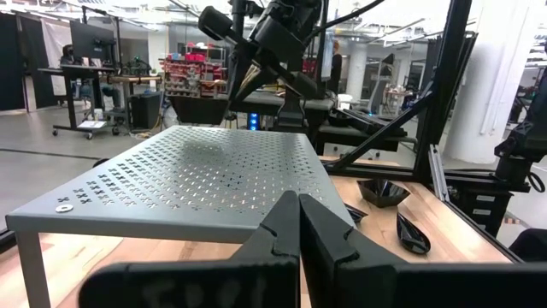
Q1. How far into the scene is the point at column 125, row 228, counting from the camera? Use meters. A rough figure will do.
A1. 0.2 metres.

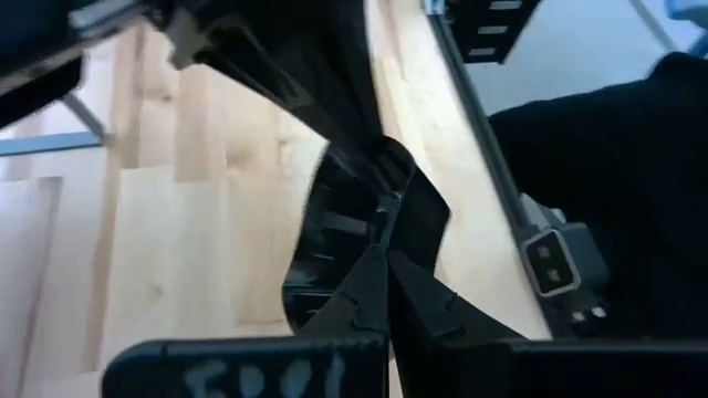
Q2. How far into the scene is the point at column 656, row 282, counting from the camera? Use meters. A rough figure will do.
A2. 0.6 metres.

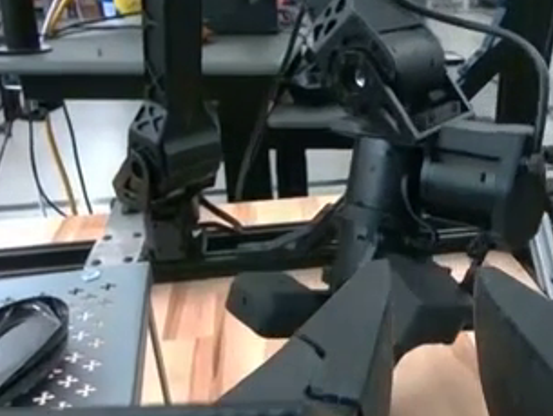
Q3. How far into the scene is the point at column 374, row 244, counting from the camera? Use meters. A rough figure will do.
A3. 0.4 metres.

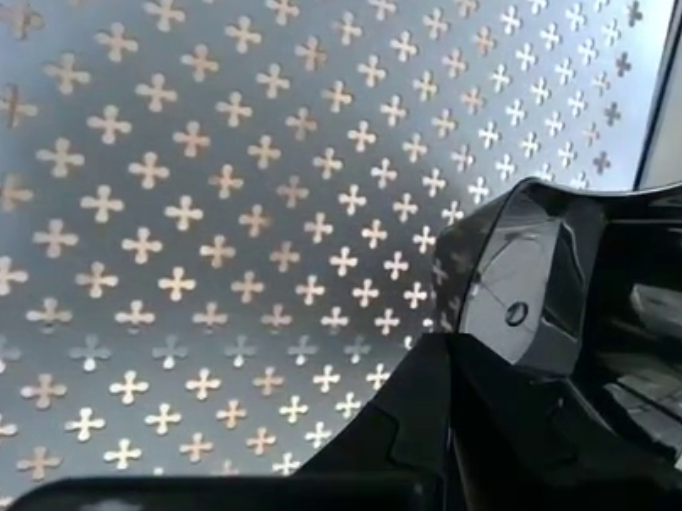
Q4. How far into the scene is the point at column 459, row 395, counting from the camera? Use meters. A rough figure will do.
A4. 0.1 metres.

